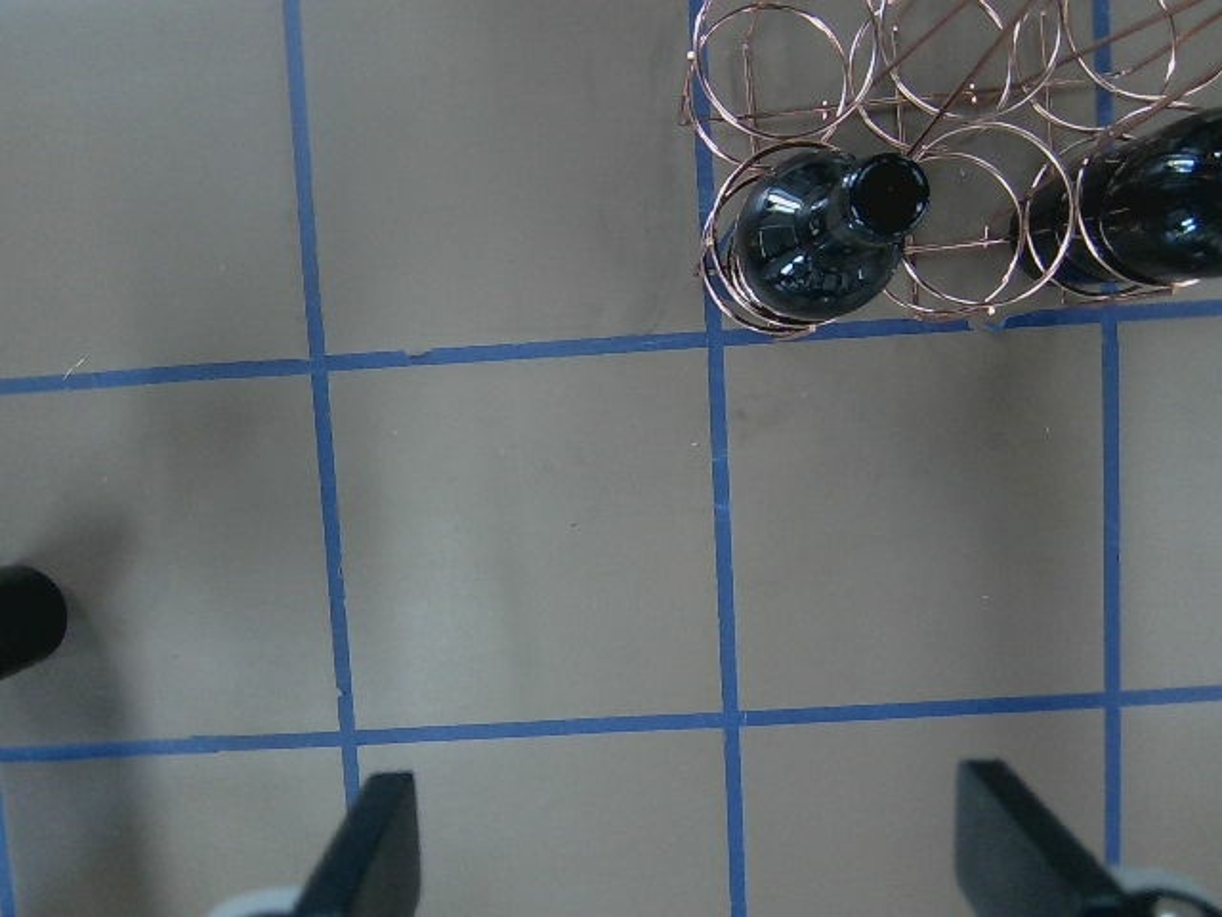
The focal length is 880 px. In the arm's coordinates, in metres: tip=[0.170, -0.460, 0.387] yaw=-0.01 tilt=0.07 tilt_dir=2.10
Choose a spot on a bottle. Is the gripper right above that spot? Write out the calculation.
Bottle: pixel (816, 237)
Where the gripper would land: (660, 531)
Error right in the image ≈ 0.062 m
Error up in the image ≈ 0.139 m
Image right, in the arm's axes = (cos(yaw), sin(yaw)) = (cos(-0.01), sin(-0.01)) = (1.000, -0.010)
Image up, in the arm's axes = (-sin(yaw), cos(yaw)) = (0.010, 1.000)
Move = error right * image right + error up * image up = 0.062 * (1.000, -0.010) + 0.139 * (0.010, 1.000) = (0.063, 0.138) m
New position = tip + move = (0.170, -0.460) + (0.063, 0.138) = (0.233, -0.322) m
Length of the move = sqrt(0.063^2 + 0.138^2) = 0.152 m
Lined up (within 0.02 m)? 0.152 >= 0.02, so no
